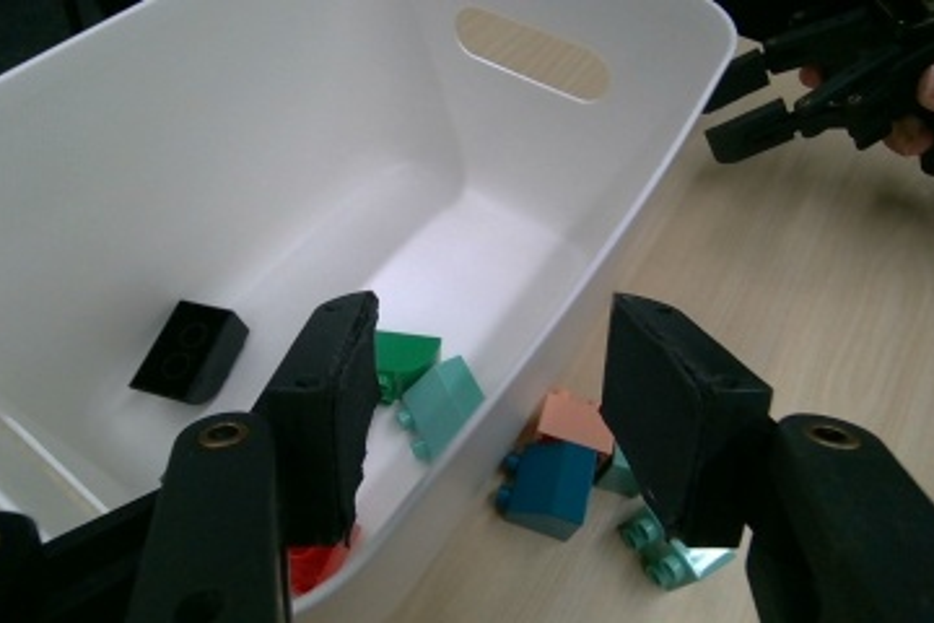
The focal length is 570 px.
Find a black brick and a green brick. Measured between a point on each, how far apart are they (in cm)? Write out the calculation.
Black brick: at (188, 351), depth ≈ 25.8 cm
Green brick: at (406, 354), depth ≈ 25.7 cm
Offset in the image plane ≈ 10.0 cm
Depth offset = 25.8 − 25.7 = 0.1 cm
Distance = √(offset in the image plane² + depth offset²) = √(10.0² + 0.1²) = 10.0 cm
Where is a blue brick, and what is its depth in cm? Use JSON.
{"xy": [553, 481], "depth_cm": 22.7}
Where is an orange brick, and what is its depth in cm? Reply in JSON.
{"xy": [572, 419], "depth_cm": 24.1}
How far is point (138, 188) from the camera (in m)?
0.228
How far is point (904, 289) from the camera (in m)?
0.322
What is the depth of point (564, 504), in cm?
22.1
